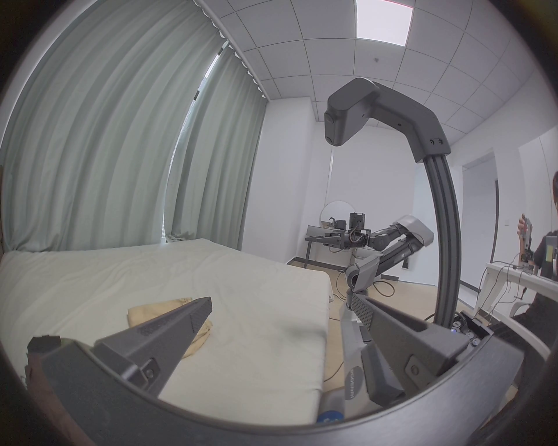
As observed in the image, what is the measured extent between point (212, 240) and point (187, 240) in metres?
0.43

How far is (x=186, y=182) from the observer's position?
1.33 meters

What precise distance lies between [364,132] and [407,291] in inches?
124.01

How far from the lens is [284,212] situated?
93.27 inches

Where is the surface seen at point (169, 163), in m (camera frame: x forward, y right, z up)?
(1.132, -0.991, 0.539)

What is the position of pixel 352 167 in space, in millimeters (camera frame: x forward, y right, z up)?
(2653, 1441, 1086)

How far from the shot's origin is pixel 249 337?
0.44 m

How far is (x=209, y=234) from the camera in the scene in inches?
73.09

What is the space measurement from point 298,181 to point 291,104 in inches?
57.58

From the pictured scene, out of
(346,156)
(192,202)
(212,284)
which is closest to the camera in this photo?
(212,284)

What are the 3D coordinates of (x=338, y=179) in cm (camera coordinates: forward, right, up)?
(274.0, 115.8, 83.8)

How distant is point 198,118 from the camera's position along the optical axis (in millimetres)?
1262

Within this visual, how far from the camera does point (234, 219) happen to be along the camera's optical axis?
221.1 cm

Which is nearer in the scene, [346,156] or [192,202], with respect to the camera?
[192,202]

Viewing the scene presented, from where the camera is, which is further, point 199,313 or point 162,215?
point 162,215

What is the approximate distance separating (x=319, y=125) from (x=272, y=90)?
122.6 cm

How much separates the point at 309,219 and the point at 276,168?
3.695ft

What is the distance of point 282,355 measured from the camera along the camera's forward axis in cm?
37.8

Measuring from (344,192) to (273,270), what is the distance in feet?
7.38

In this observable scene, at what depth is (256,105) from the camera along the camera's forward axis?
2094mm

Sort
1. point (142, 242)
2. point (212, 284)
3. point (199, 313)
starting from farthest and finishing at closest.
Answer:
point (142, 242) → point (212, 284) → point (199, 313)

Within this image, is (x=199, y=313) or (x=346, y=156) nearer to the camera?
(x=199, y=313)

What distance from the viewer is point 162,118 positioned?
0.92 meters
